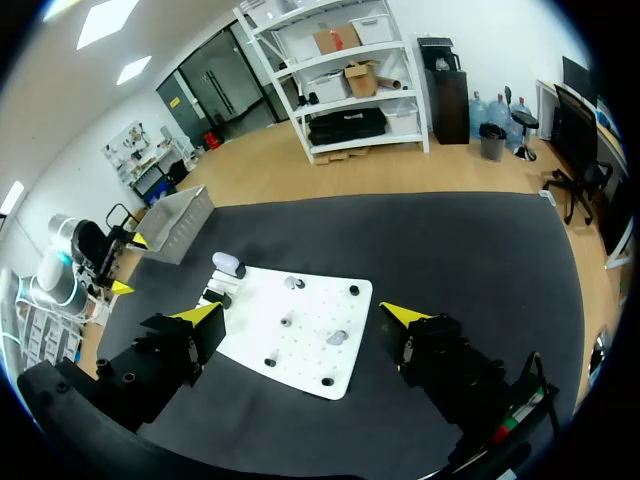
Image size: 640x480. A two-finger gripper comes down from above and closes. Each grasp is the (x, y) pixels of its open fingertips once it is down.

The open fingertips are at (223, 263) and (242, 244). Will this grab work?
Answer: No

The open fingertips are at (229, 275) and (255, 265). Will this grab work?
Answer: No

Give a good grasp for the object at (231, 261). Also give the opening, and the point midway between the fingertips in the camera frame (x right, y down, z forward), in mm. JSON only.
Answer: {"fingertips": [[226, 285], [238, 252]], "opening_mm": 67, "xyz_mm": [-131, 61, 349]}

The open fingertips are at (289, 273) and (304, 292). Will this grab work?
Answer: Yes

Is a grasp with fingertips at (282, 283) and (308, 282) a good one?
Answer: No

